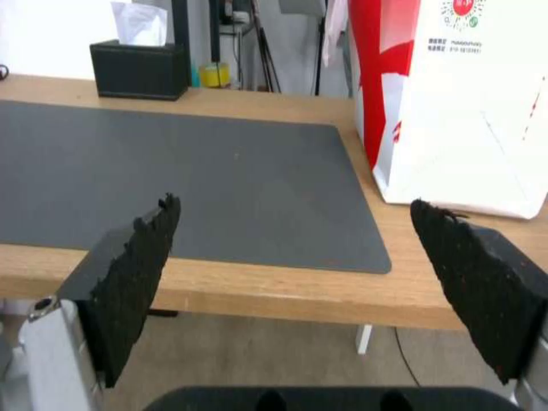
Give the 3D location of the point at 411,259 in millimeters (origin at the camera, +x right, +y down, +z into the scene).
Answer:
(151, 44, 302)

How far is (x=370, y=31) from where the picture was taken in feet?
1.172

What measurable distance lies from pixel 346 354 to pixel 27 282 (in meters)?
1.168

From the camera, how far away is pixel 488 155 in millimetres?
319

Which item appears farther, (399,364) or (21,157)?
(399,364)

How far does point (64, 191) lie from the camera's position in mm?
380

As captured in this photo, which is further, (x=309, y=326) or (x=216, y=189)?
(x=309, y=326)

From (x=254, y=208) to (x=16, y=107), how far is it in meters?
0.613

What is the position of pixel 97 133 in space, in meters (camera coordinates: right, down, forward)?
(-0.340, -0.104, 0.525)

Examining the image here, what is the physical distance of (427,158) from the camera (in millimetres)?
340

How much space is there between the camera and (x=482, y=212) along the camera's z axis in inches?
13.58

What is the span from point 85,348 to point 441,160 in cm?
37.4

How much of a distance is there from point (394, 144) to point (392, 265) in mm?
121

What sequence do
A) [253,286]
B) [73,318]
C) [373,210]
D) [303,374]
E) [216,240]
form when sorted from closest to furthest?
1. [73,318]
2. [253,286]
3. [216,240]
4. [373,210]
5. [303,374]

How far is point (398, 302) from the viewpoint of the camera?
0.258m

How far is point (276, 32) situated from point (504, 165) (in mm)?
2775

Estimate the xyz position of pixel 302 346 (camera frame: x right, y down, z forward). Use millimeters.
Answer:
(125, 466, 1213)

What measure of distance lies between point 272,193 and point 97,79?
1.879ft

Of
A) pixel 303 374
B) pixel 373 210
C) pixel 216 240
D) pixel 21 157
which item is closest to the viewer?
pixel 216 240

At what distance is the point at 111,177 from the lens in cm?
41.0

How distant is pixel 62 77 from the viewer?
81.0 cm

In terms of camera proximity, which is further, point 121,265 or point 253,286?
point 253,286

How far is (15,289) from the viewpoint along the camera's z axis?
0.277 metres
